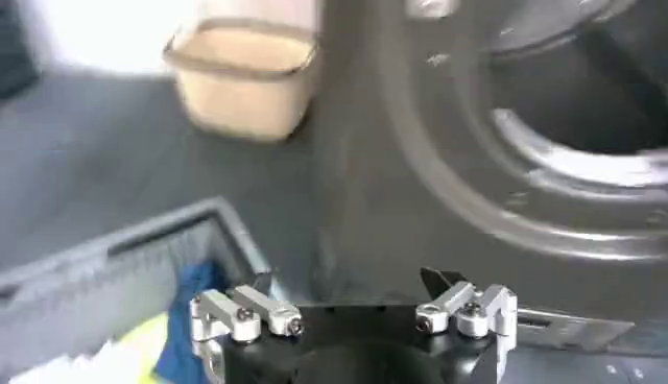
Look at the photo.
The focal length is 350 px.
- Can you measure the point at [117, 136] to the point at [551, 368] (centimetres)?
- 113.4 cm
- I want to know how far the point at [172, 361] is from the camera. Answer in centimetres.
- I'd estimate 48.3 cm.
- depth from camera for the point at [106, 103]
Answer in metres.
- Somewhere near 1.051 m.
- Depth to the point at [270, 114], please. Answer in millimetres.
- Maybe 895 mm.
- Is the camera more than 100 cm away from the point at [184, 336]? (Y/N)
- N
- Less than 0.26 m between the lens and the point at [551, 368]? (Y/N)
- N
